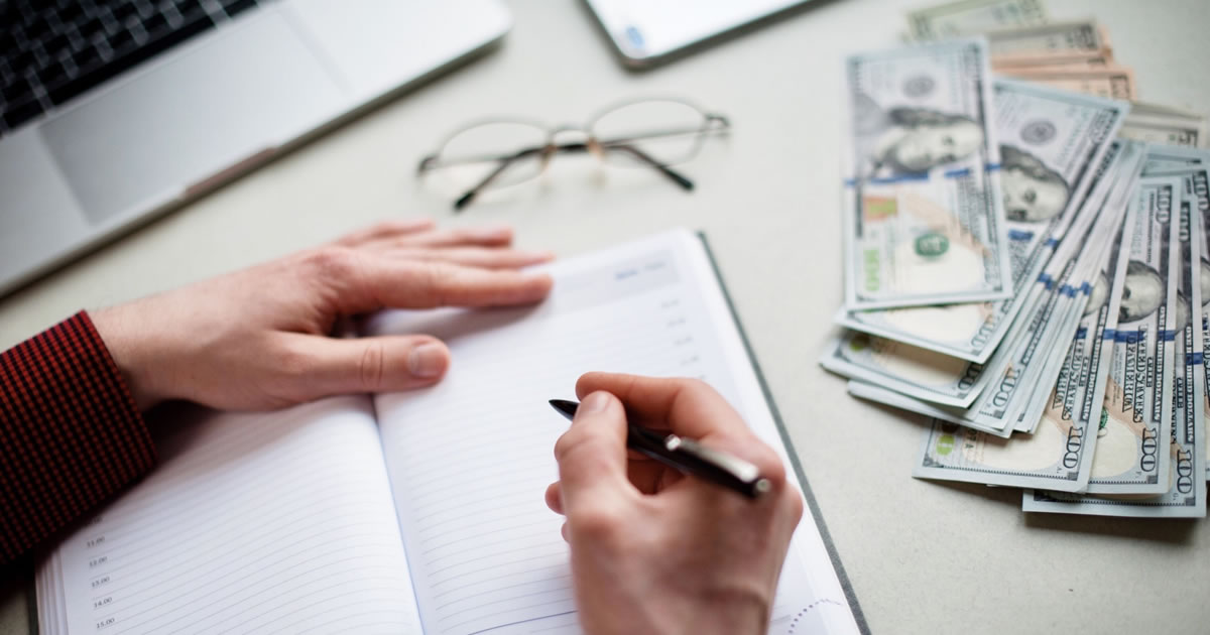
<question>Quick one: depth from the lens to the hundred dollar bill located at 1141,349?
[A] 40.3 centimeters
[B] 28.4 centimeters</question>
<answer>[A] 40.3 centimeters</answer>
